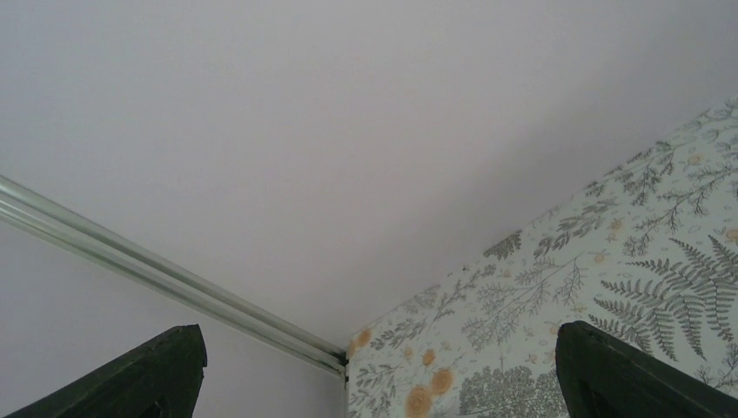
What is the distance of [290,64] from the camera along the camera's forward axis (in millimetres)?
355

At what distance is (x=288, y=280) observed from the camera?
533 millimetres

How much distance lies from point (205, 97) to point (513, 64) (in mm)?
303

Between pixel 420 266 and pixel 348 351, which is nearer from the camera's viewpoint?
pixel 420 266

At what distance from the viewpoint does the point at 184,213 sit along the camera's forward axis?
1.492ft

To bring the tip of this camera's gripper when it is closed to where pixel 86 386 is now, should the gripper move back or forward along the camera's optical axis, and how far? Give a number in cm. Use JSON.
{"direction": "back", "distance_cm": 3.2}

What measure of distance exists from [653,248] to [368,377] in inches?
15.16

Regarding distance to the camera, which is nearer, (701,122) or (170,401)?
(170,401)

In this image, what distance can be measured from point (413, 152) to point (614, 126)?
221mm

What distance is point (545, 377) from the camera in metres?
0.36

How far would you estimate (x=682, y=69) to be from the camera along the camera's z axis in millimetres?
371

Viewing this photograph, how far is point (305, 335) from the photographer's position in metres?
0.60

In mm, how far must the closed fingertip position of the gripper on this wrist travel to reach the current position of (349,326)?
534

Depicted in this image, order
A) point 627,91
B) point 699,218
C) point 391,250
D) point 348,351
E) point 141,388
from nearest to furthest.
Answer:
point 141,388 < point 699,218 < point 627,91 < point 391,250 < point 348,351

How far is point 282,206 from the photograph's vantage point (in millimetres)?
455

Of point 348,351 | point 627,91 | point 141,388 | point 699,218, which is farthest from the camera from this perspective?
point 348,351

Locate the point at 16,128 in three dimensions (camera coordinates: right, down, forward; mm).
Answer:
(-361, -81, 381)

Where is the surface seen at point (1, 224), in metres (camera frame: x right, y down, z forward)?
(-0.404, 0.018, 0.408)

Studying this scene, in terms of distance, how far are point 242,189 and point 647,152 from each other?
1.517ft

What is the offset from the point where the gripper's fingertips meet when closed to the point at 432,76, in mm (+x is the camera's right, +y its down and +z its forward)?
(59, -163, 272)

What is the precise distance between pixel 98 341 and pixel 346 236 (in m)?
0.30

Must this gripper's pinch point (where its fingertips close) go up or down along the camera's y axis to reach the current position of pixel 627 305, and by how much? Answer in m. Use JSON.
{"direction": "down", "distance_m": 0.056}

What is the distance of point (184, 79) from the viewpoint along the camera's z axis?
1.181 ft

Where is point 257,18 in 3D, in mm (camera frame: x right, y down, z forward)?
(-100, -167, 331)

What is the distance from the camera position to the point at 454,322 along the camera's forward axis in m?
0.48

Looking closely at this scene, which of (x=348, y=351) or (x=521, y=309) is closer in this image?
(x=521, y=309)

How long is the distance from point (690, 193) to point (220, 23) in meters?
0.47
